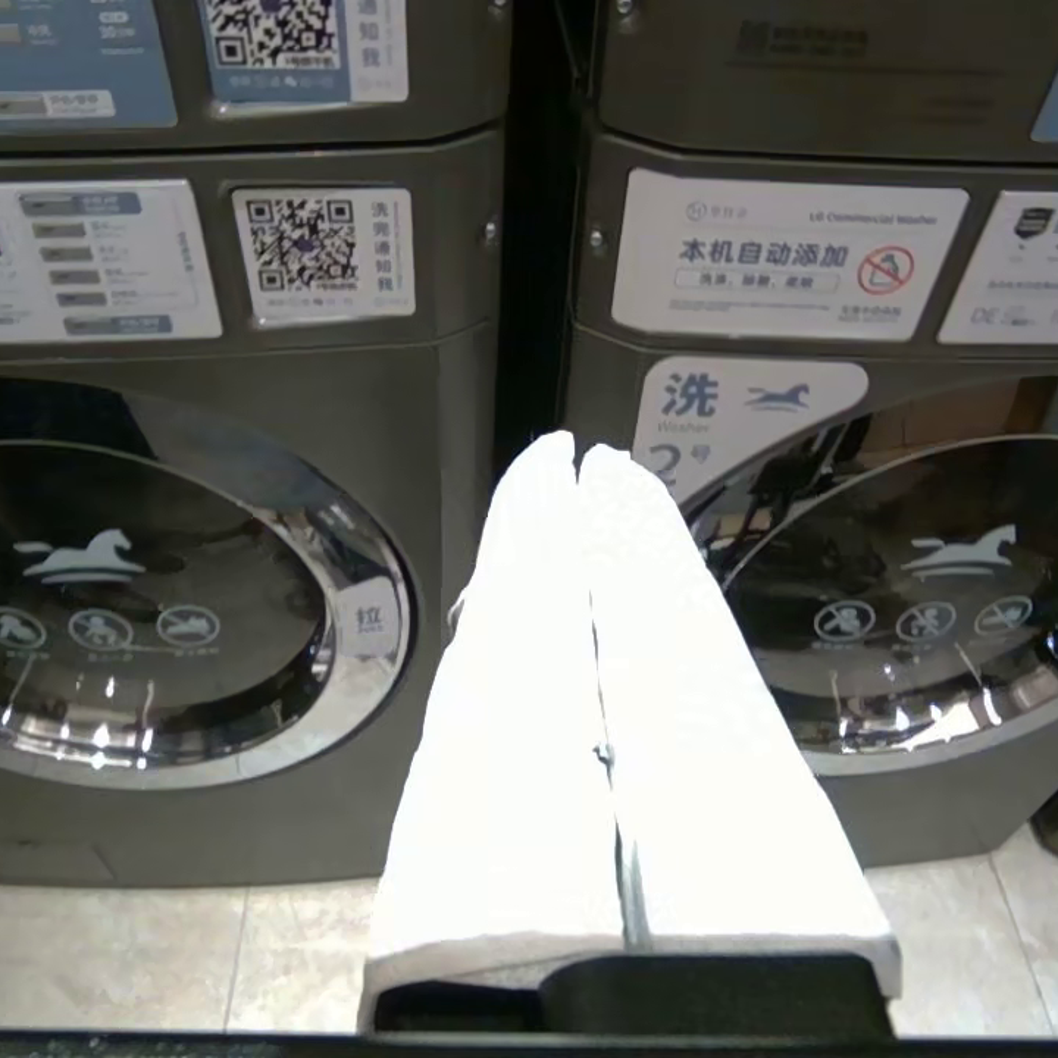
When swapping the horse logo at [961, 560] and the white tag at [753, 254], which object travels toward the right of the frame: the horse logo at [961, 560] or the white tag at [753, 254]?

The white tag

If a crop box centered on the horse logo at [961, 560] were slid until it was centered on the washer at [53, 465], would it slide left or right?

Left

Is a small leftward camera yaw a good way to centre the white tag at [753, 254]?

No

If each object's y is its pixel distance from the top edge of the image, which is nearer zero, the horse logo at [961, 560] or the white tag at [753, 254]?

The white tag

